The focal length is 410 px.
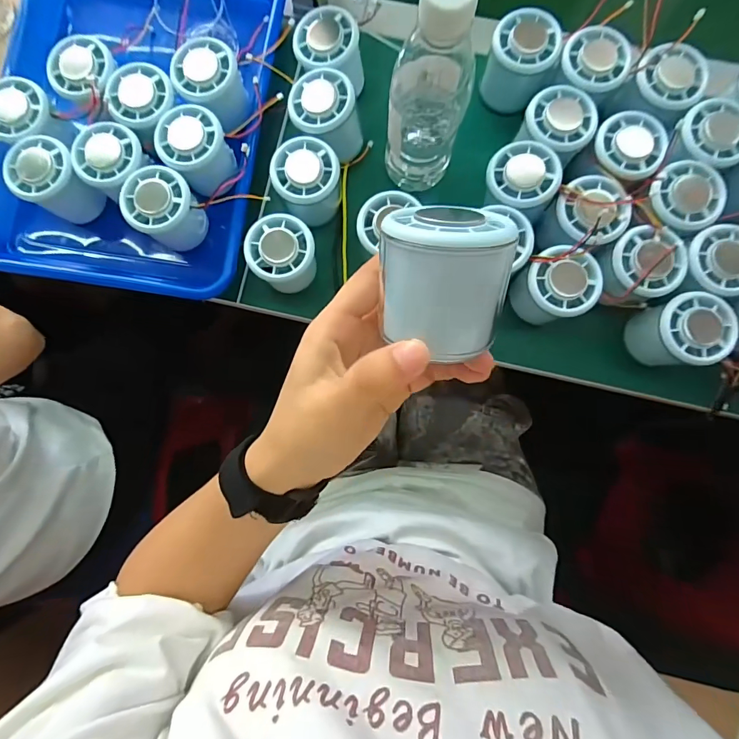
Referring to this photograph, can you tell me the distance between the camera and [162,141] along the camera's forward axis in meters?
0.33

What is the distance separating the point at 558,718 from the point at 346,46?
1.563 ft

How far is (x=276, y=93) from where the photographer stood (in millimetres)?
359

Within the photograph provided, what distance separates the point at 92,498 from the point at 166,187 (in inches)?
14.98

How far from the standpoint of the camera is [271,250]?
13.05 inches

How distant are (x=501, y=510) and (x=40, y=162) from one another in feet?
1.80

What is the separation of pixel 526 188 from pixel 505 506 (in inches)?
13.14

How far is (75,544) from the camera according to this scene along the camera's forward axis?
0.47 metres

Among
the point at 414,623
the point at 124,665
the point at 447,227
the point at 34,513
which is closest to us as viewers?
the point at 447,227

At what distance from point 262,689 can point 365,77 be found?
486 mm

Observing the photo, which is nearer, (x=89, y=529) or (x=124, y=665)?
(x=124, y=665)

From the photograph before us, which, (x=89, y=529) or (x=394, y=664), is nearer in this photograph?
(x=394, y=664)

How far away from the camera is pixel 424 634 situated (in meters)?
0.27

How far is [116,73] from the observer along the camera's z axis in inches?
12.90

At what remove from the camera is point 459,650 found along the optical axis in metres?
0.25

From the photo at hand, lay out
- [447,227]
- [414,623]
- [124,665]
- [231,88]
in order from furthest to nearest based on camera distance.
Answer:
1. [231,88]
2. [414,623]
3. [124,665]
4. [447,227]

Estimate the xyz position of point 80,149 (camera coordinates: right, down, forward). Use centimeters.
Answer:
(-23.8, -18.2, 32.4)

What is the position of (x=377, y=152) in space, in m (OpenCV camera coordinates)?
(0.008, -0.209, 0.387)

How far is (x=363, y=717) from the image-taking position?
21.5 centimetres

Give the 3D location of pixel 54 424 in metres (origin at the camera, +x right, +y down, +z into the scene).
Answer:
(-0.378, 0.065, 0.484)

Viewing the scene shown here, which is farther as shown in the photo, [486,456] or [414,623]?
[486,456]

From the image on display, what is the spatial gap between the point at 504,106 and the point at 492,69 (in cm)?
3.3

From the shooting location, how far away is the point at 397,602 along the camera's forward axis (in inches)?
12.16
